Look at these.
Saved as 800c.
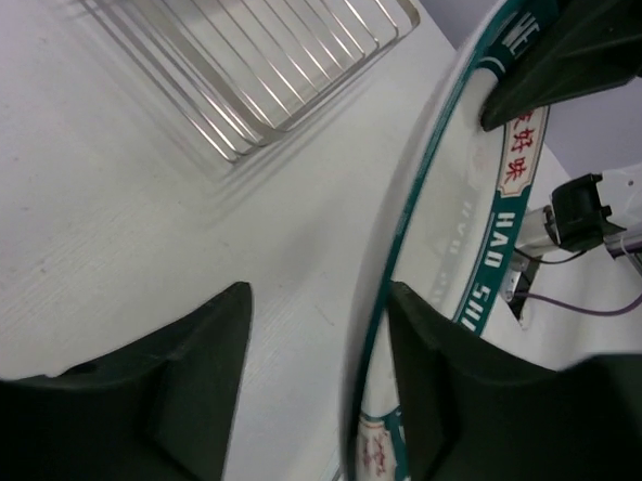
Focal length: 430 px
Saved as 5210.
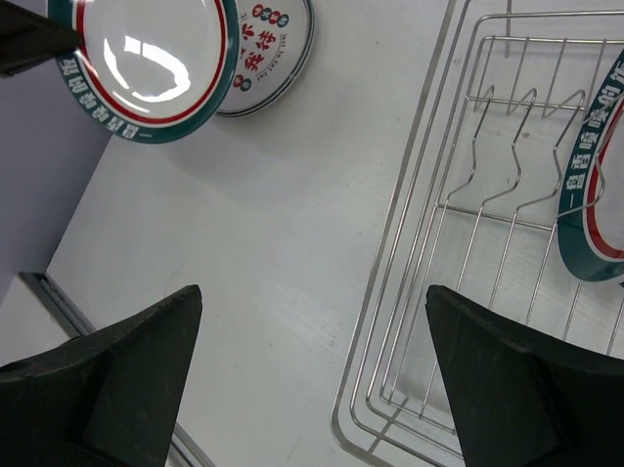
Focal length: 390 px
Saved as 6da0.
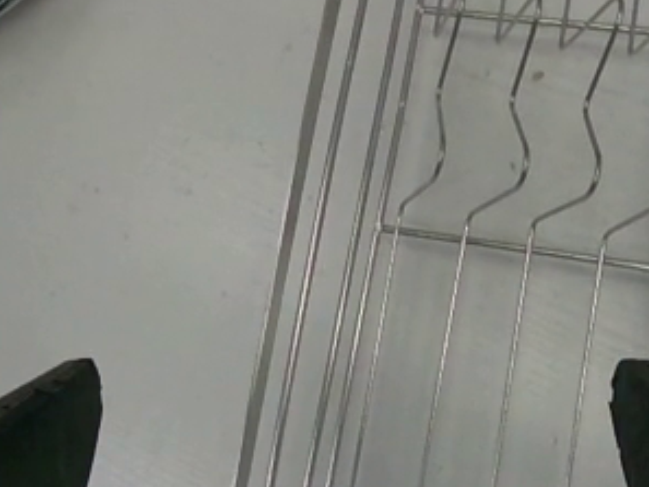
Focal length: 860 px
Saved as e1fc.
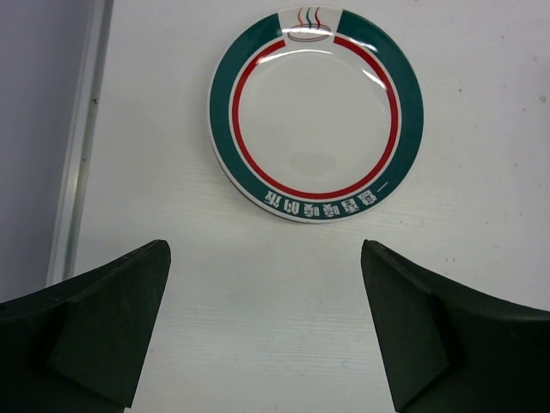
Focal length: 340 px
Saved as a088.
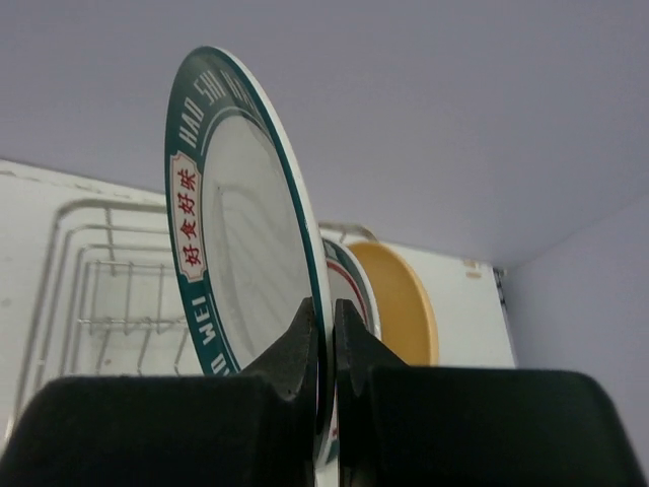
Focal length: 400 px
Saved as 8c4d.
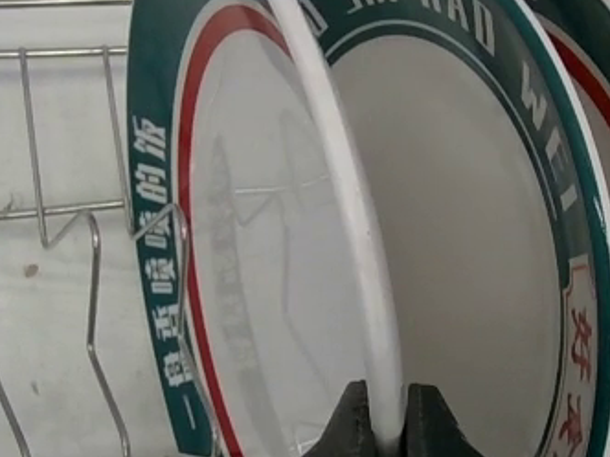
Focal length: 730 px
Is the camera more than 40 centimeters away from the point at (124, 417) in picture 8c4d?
No.
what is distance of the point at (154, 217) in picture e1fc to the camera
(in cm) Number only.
32.0
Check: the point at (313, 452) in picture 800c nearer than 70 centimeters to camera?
Yes.
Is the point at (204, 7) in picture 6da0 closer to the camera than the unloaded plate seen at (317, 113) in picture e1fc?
No.
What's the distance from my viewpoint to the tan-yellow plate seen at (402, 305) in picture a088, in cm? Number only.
33.6
